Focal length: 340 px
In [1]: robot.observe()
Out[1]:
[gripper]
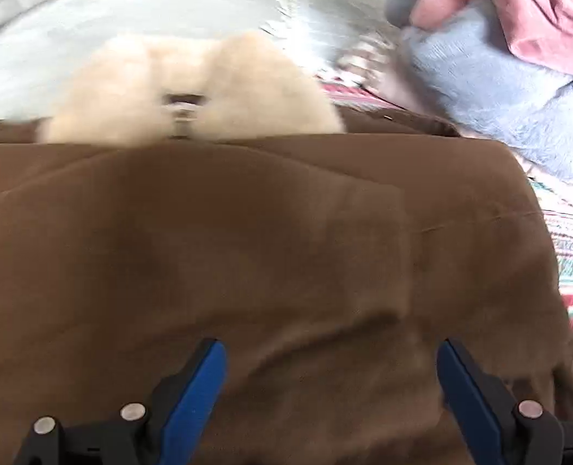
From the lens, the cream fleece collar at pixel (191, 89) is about 11.7 inches away.
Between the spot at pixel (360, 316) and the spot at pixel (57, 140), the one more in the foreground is the spot at pixel (360, 316).
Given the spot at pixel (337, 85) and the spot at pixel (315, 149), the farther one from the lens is the spot at pixel (337, 85).
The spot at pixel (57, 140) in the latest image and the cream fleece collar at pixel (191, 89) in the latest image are 5.4 inches apart.
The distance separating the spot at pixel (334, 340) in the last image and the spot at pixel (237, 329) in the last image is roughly 2.1 inches.
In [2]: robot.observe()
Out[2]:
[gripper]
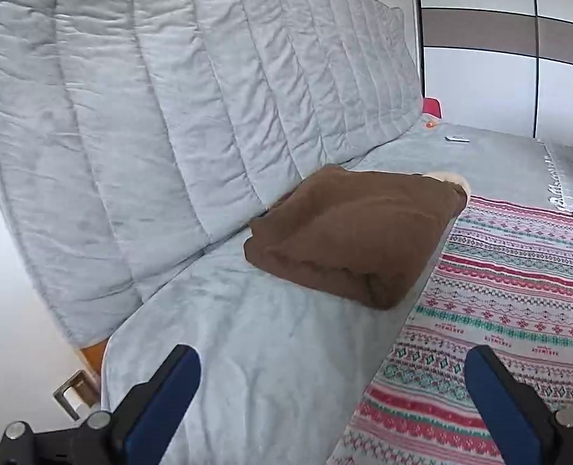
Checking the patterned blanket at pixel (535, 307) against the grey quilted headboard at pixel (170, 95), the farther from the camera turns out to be the grey quilted headboard.
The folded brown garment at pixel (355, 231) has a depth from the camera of 19.3 inches.
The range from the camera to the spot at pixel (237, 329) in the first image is 6.5 inches.
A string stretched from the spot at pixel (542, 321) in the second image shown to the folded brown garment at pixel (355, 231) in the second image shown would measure 12.5 inches.
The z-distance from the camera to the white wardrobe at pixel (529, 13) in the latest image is 57.0 inches.
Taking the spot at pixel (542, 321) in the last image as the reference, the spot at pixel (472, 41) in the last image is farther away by 58.1 inches.
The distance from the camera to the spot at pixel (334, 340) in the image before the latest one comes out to 6.8 inches.
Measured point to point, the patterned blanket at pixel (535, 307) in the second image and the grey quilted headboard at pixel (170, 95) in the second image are 25.8 inches apart.
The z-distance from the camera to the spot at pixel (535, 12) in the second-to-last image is 7.0 inches.
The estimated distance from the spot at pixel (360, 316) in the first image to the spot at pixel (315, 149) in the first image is 4.8 inches.
